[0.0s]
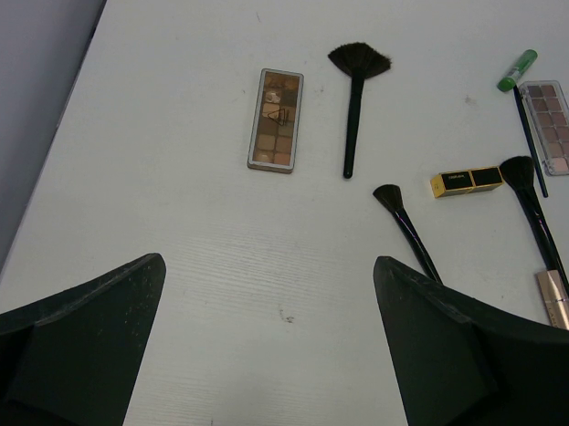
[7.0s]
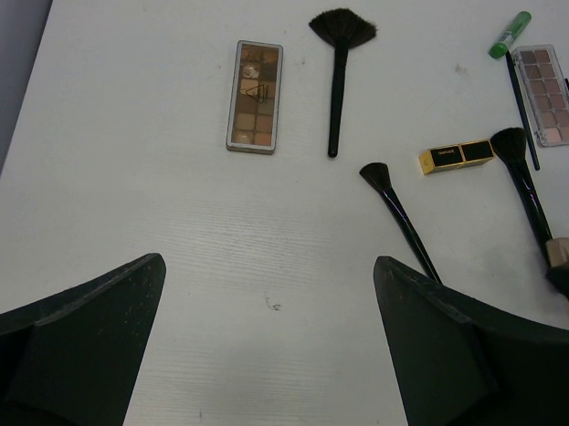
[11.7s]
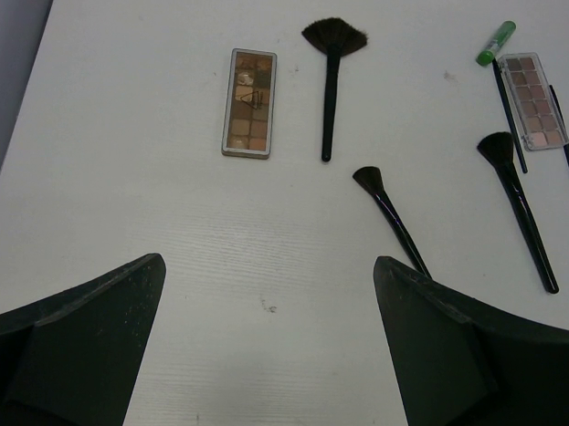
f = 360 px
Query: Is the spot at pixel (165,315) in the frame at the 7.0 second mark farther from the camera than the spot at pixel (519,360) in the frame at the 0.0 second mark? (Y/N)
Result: Y
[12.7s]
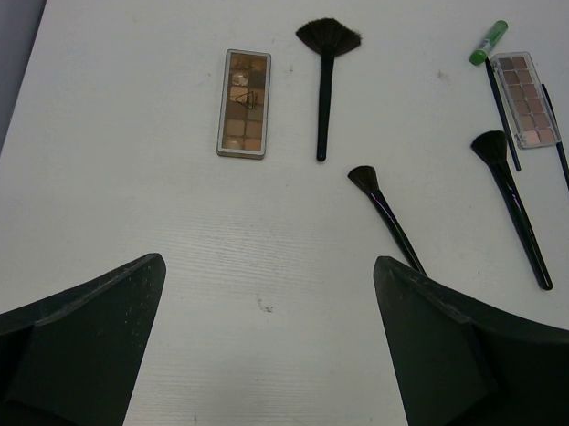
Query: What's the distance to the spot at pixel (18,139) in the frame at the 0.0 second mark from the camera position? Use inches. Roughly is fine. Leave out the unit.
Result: 15
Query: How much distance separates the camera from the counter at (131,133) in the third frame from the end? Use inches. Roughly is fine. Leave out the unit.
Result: 15
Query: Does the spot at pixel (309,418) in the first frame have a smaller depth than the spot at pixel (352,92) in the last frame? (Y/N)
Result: Y
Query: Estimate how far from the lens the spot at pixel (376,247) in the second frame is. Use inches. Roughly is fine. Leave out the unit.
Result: 14
